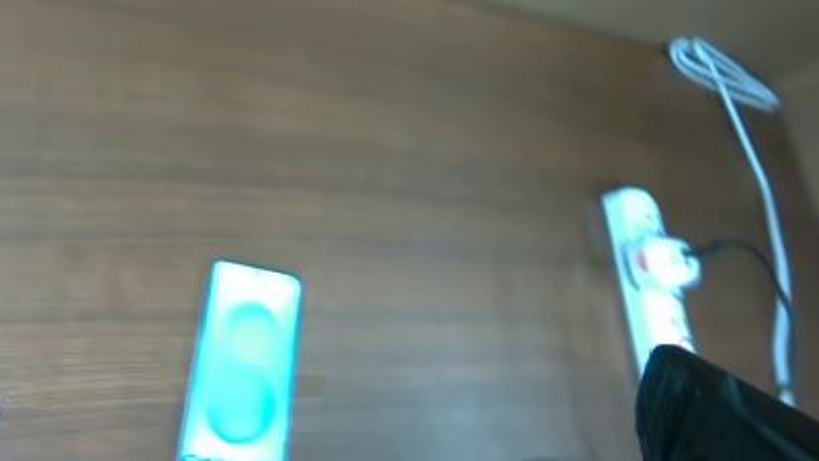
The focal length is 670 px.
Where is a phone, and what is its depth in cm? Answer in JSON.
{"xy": [232, 451], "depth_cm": 43.3}
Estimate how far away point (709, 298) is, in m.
0.71
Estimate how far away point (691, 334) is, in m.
0.68
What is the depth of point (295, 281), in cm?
50.0
